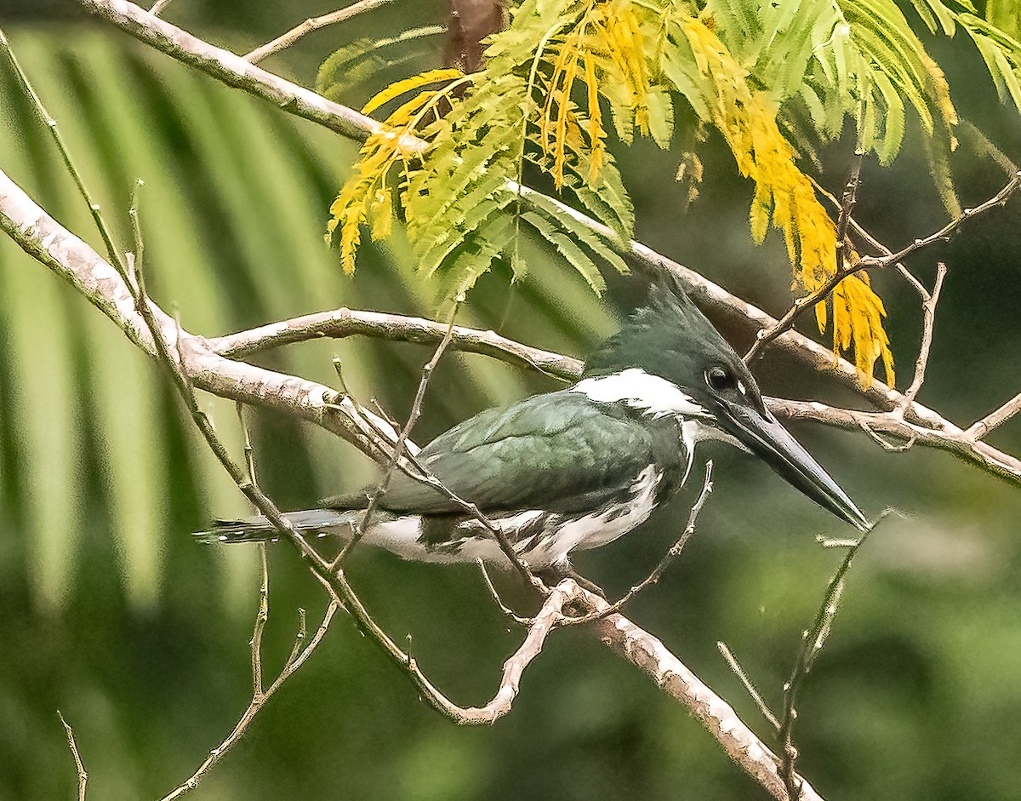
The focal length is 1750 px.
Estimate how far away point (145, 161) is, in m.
0.741
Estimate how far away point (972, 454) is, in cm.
71.1
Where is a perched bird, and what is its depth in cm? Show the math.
Pixel: (576, 452)
Opposite edges: (203, 539), (760, 396)
Span in the image = sqrt((760 - 203)**2 + (539 - 396)**2) = 575 px
Actual span ~ 23.0 cm
Distance = focal length * actual span / span in the image = 1750 * 23.0 / 575 = 70.0 cm
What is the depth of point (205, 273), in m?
0.732
